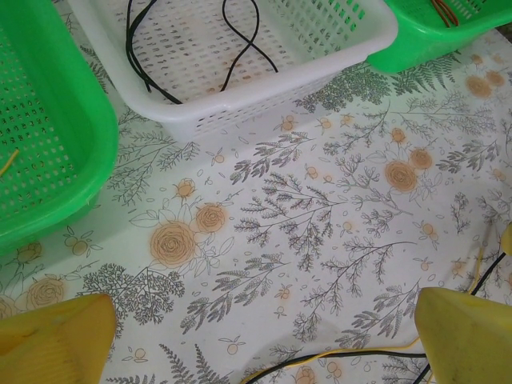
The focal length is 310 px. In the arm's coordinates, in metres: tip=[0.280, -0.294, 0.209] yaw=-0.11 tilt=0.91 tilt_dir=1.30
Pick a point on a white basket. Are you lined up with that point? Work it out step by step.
White basket: pixel (186, 46)
Going straight down, the gripper lands at: (220, 329)
Offset right in the picture ≈ -0.054 m
Offset up in the picture ≈ 0.306 m
Picture right, in the arm's axes = (cos(yaw), sin(yaw)) = (cos(-0.11), sin(-0.11)) = (0.994, -0.110)
Picture up, in the arm's axes = (-sin(yaw), cos(yaw)) = (0.110, 0.994)
Move = offset right · picture right + offset up · picture up = -0.054 · (0.994, -0.110) + 0.306 · (0.110, 0.994) = (-0.020, 0.310) m
Goal = tip + move = (0.280, -0.294) + (-0.020, 0.310) = (0.260, 0.016) m
Length of the move = √((-0.020)² + 0.310²) = 0.311 m
Lined up (within 0.02 m)? 0.311 ≥ 0.02, so no
